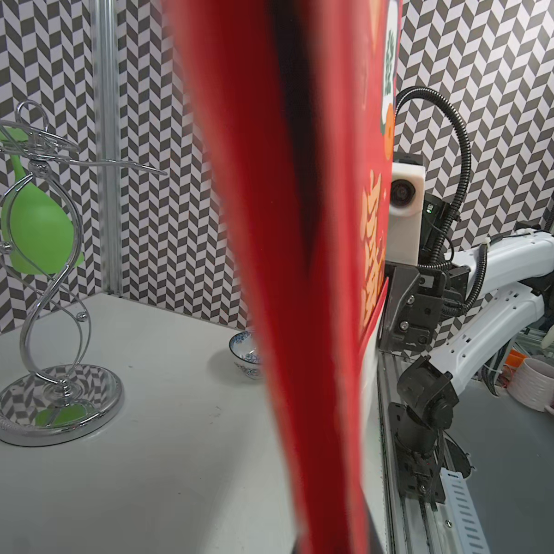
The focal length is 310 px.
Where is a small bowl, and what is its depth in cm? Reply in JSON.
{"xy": [248, 364], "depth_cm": 56.7}
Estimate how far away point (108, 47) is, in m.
0.635
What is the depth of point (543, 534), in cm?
44.5
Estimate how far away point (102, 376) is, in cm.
49.4
